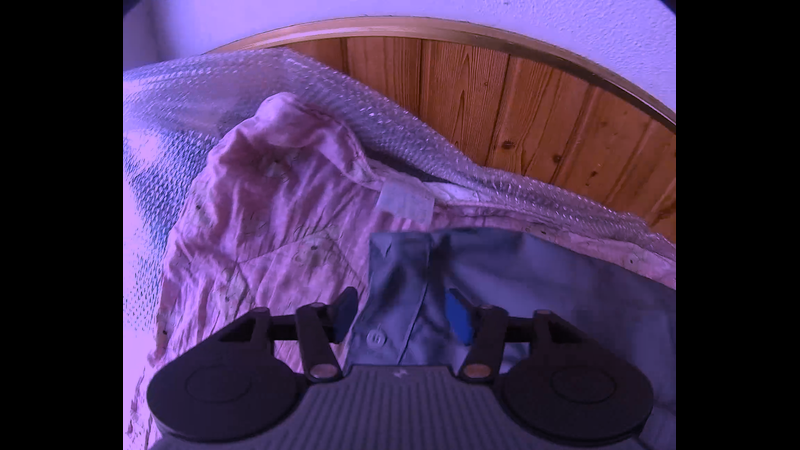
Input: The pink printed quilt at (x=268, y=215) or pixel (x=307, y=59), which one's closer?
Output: Pixel (x=307, y=59)
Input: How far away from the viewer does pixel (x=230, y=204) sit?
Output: 24.1 centimeters
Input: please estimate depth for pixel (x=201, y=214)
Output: 23.5 centimeters
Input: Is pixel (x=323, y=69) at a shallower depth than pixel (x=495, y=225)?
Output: Yes
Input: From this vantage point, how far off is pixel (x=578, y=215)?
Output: 26.1 centimeters
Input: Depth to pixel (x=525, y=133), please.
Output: 24.8 centimeters
